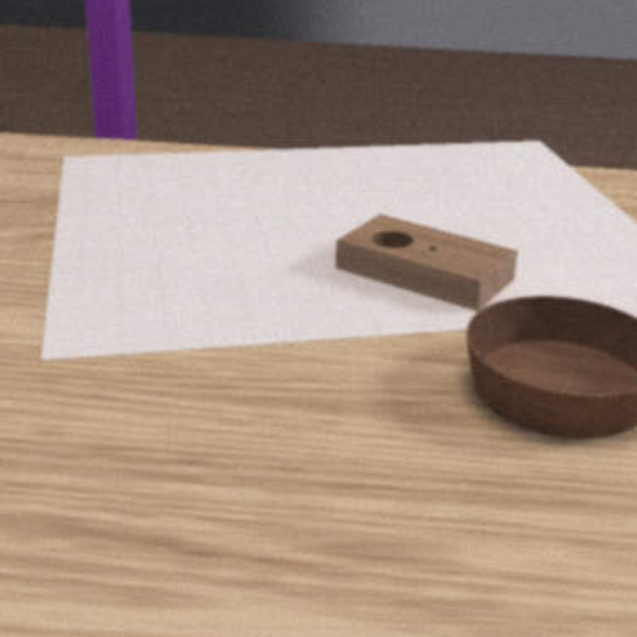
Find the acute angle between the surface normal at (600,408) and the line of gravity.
78°.

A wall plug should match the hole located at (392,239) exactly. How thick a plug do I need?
0.020 m.

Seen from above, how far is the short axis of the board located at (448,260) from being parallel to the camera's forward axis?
34°.

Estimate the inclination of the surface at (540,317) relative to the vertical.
13°.

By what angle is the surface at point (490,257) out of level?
1°.

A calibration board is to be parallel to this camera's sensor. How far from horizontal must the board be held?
62°.

